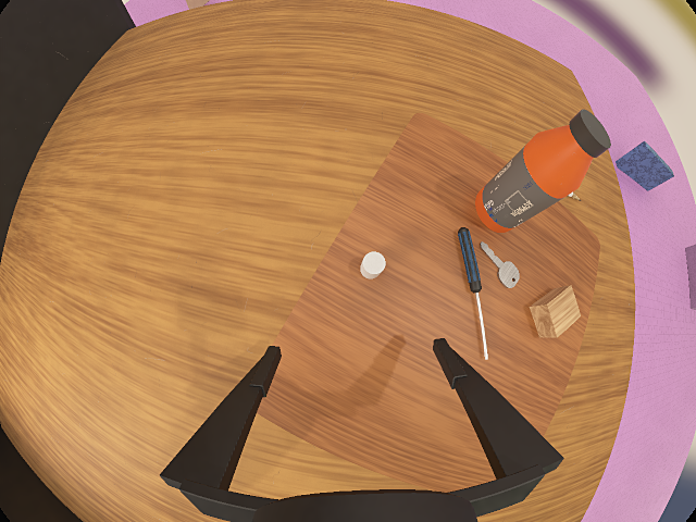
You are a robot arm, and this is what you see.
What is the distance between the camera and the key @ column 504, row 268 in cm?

around 22.1 centimeters

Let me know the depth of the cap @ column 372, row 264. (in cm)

around 19.6 centimeters

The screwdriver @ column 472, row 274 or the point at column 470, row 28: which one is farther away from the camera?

the point at column 470, row 28

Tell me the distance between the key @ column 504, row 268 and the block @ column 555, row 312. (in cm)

around 6.7 centimeters

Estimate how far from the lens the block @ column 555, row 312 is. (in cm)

around 18.9 centimeters

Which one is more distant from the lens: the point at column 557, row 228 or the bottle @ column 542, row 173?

the point at column 557, row 228

